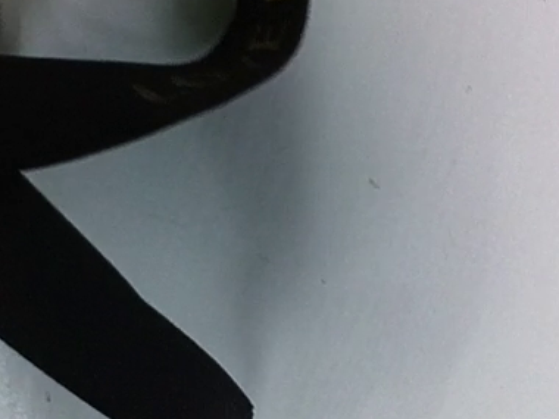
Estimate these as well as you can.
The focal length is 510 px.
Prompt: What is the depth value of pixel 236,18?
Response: 9.9 cm.

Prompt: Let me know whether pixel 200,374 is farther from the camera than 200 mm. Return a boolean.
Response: False

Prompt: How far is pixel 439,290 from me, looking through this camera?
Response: Roughly 12.4 cm from the viewpoint.

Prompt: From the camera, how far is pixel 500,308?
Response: It's 13.0 cm away.

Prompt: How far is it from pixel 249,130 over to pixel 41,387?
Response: Looks like 7.5 cm.

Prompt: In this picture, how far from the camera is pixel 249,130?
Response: 10.9 cm or so.

